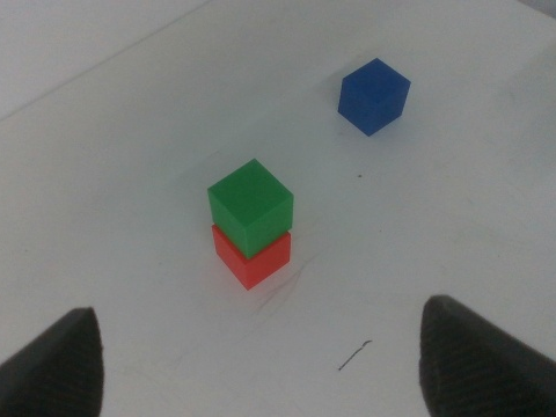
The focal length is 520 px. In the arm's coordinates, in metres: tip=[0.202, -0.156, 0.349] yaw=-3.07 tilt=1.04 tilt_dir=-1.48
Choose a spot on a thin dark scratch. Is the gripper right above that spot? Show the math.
Thin dark scratch: pixel (367, 342)
Where the gripper would land: below the image
Offset right in the image ≈ 0.077 m
Offset up in the image ≈ 0.132 m
Image right, in the arm's axes = (cos(yaw), sin(yaw)) = (cos(-3.07), sin(-3.07)) = (-0.997, -0.072)
Image up, in the arm's axes = (-sin(yaw), cos(yaw)) = (0.072, -0.997)
Move = offset right × image right + offset up × image up = 0.077 × (-0.997, -0.072) + 0.132 × (0.072, -0.997) = (-0.067, -0.137) m
Target = tip + move = (0.202, -0.156) + (-0.067, -0.137) = (0.135, -0.293) m
Distance to move = √((-0.067)² + (-0.137)²) = 0.153 m
Lined up (within 0.02 m)? 0.153 ≥ 0.02, so no
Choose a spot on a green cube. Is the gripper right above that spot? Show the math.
Green cube: pixel (251, 202)
Where the gripper would land: below the image
Offset right in the image ≈ -0.013 m
Offset up in the image ≈ 0.200 m
Image right, in the arm's axes = (cos(yaw), sin(yaw)) = (cos(-3.07), sin(-3.07)) = (-0.997, -0.072)
Image up, in the arm's axes = (-sin(yaw), cos(yaw)) = (0.072, -0.997)
Move = offset right × image right + offset up × image up = -0.013 × (-0.997, -0.072) + 0.200 × (0.072, -0.997) = (0.027, -0.198) m
Target = tip + move = (0.202, -0.156) + (0.027, -0.198) = (0.229, -0.354) m
Distance to move = √(0.027² + (-0.198)²) = 0.200 m
Lined up (within 0.02 m)? 0.200 ≥ 0.02, so no
